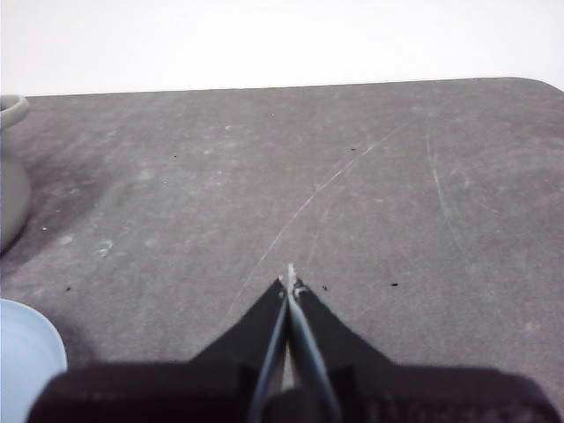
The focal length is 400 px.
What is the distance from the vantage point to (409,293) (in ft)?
0.955

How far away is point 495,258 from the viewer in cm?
32.1

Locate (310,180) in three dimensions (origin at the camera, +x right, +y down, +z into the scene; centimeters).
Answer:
(2.4, -3.3, 43.9)

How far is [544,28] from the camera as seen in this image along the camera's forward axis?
26.49 inches

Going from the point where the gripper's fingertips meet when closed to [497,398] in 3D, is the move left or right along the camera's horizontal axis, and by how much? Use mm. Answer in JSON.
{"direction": "right", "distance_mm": 28}

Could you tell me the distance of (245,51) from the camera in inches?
27.39

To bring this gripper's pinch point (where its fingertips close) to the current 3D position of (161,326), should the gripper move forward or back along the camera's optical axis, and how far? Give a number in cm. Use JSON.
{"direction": "forward", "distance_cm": 14.0}

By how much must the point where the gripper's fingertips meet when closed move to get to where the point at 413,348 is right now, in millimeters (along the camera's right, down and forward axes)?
(79, 62, 118)

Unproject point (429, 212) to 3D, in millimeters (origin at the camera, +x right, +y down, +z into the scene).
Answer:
(133, 2, 377)

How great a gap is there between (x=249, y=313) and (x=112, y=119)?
60.8cm

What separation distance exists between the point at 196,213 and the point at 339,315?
0.602 feet

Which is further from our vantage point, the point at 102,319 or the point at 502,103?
the point at 502,103

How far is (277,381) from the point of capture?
0.351 ft

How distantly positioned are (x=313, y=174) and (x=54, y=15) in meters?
0.548

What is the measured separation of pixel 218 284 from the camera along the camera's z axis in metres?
0.306

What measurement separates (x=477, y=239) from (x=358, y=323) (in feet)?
0.473

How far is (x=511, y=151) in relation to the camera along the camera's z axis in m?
0.481

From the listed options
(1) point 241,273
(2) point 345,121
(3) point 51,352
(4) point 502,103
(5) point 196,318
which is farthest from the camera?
(4) point 502,103

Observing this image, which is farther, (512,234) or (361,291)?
(512,234)

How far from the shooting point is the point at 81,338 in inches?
10.49

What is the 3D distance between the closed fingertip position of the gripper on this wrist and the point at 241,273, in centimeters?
18.7

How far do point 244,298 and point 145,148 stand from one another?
0.314 m

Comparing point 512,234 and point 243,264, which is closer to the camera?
point 243,264

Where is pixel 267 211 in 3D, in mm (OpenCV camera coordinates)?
(-21, 1, 390)

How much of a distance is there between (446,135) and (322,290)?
333mm

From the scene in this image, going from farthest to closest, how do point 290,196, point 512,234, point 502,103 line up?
point 502,103 > point 290,196 > point 512,234

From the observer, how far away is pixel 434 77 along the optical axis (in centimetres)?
72.1
